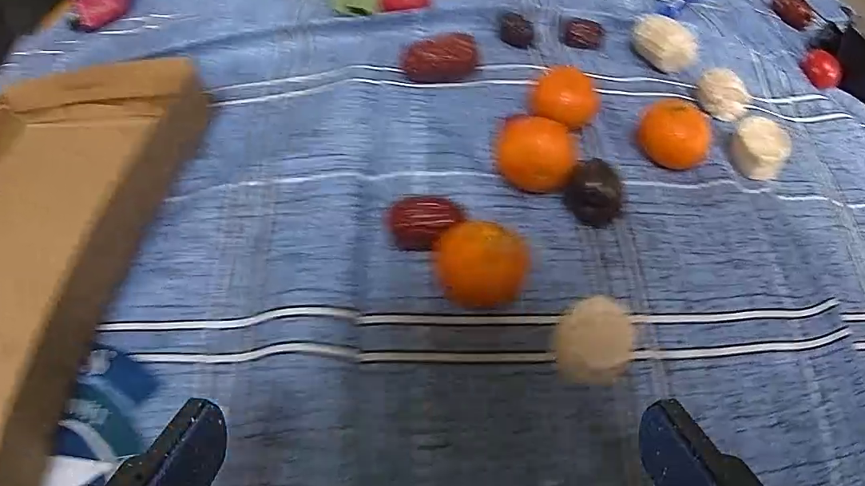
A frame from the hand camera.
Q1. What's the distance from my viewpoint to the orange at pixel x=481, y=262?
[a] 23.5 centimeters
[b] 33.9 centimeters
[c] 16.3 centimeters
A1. c

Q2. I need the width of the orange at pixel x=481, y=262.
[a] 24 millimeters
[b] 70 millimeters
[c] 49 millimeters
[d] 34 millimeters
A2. d

